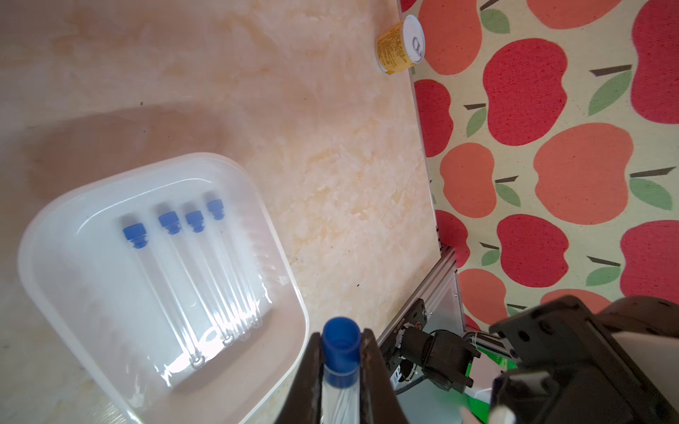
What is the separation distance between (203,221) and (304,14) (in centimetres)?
31.2

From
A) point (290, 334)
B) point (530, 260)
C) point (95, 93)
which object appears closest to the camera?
point (95, 93)

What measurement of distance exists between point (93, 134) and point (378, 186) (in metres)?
0.403

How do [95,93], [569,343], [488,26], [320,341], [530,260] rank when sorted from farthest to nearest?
[530,260] > [488,26] > [95,93] > [569,343] > [320,341]

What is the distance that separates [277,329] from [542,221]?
0.599 m

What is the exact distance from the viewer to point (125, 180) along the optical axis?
18.0cm

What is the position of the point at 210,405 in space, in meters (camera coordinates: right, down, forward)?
(-0.142, 0.211, 0.271)

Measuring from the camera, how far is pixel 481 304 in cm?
72.4

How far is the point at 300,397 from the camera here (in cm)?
6.4

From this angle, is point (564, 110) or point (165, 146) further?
point (564, 110)

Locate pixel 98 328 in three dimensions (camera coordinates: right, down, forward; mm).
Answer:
(-214, 103, 214)

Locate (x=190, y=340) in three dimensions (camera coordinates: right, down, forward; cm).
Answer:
(-16.0, 13.7, 26.2)

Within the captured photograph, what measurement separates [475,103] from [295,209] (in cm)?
48.2

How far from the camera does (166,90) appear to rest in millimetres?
245

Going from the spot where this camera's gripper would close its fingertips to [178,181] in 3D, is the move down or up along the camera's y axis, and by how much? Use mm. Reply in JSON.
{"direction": "up", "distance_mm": 76}

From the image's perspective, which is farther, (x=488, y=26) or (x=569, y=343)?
(x=488, y=26)

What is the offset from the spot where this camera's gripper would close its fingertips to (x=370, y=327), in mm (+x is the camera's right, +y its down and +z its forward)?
(70, 171, 375)

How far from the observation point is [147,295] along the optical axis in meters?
0.236

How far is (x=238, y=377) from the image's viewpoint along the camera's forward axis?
0.288 meters

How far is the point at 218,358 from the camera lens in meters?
0.281

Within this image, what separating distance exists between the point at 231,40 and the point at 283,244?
249 mm

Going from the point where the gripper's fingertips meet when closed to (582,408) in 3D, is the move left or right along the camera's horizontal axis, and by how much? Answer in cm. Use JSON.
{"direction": "right", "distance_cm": 12.1}

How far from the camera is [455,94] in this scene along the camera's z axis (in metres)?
0.565

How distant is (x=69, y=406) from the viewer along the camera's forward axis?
0.206 meters

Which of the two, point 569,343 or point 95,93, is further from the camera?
point 95,93

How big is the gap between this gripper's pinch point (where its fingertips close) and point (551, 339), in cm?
13.3

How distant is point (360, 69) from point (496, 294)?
0.674 meters
